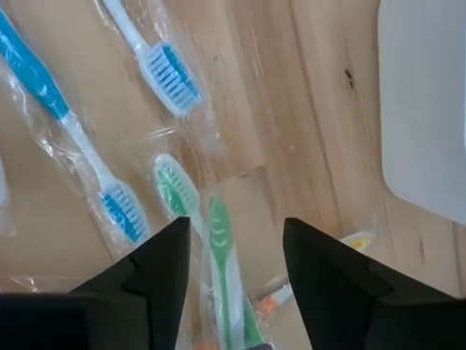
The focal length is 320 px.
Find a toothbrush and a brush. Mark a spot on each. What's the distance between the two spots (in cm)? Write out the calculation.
Toothbrush: pixel (120, 203), depth ~ 13.7 cm
Brush: pixel (167, 76), depth ~ 13.7 cm
Offset across the image ~ 5.9 cm
Depth offset = 13.7 - 13.7 = 0.0 cm
Total distance = sqrt(offset across the image**2 + depth offset**2) = sqrt(5.9**2 + 0.0**2) = 5.9 cm
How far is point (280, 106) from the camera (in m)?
0.160
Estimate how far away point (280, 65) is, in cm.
15.7
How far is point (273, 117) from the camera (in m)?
0.160
